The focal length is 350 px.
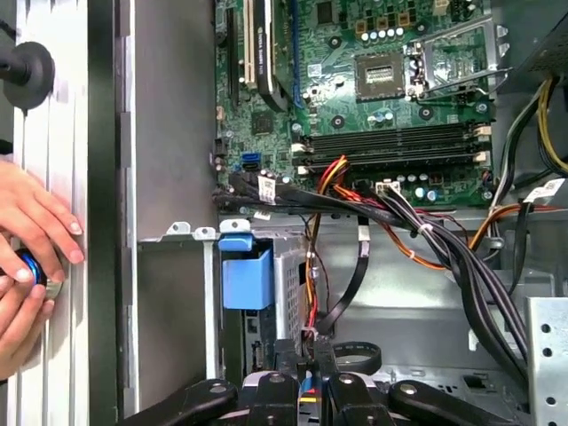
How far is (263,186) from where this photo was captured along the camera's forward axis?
25.6cm

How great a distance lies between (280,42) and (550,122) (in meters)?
0.227

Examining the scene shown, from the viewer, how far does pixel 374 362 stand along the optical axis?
0.193m

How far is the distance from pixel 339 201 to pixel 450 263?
8.3cm

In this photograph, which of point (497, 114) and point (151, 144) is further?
point (497, 114)

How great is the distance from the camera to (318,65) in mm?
324

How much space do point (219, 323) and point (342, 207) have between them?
116 millimetres

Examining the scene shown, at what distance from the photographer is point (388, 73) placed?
1.006 ft

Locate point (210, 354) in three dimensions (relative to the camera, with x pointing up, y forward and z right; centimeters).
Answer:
(-7.6, 19.3, -3.9)

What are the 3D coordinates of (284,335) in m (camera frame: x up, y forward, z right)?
(-0.066, 0.198, 0.001)

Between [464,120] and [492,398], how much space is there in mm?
222

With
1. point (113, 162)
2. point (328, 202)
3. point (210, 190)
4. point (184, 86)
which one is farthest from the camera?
point (210, 190)

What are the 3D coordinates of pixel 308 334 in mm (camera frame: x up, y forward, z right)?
(-83, 250, 19)

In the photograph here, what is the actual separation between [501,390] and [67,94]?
53.9 cm

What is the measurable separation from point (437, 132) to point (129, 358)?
10.93 inches

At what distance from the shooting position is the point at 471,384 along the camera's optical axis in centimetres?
28.4

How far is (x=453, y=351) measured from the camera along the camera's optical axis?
0.302m

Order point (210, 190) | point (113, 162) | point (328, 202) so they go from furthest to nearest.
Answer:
point (210, 190)
point (328, 202)
point (113, 162)

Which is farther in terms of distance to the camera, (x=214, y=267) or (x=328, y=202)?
(x=328, y=202)

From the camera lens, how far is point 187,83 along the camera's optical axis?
0.303 m

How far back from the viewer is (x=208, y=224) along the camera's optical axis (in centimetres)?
32.9

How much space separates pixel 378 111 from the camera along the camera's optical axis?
12.19 inches

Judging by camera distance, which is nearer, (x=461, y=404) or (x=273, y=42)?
(x=461, y=404)
